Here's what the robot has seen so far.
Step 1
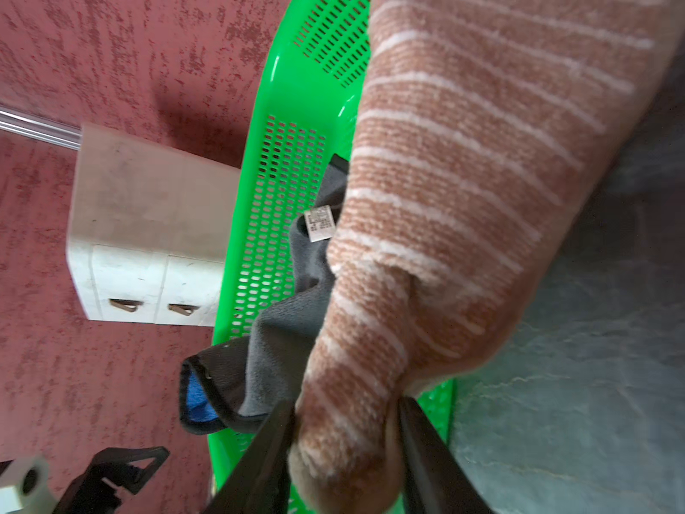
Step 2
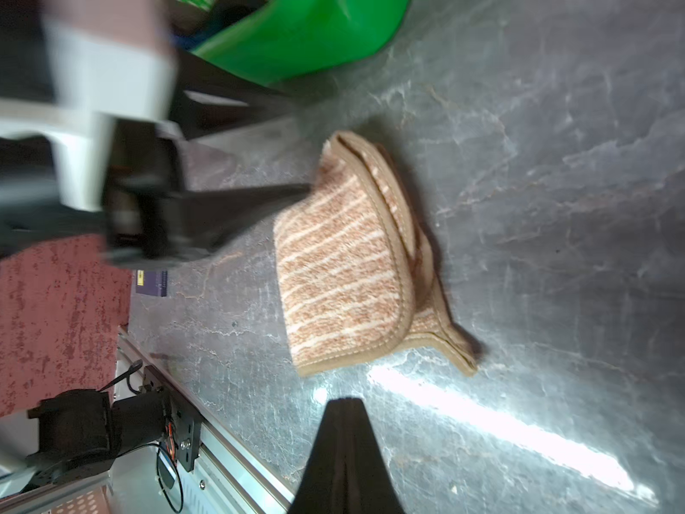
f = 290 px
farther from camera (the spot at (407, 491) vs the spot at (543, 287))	the spot at (407, 491)
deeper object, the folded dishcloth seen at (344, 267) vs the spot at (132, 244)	the folded dishcloth seen at (344, 267)
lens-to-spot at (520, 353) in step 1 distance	15 centimeters
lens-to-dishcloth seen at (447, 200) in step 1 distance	9 centimeters
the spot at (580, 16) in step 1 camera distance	10 centimeters
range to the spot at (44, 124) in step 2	9 centimeters
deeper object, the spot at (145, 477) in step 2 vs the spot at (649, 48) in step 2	the spot at (145, 477) in step 2
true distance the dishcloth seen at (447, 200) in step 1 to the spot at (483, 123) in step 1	3 centimeters
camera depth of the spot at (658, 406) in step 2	12 centimeters
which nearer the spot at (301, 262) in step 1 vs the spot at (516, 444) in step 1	the spot at (516, 444) in step 1
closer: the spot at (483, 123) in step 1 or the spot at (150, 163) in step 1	the spot at (483, 123) in step 1
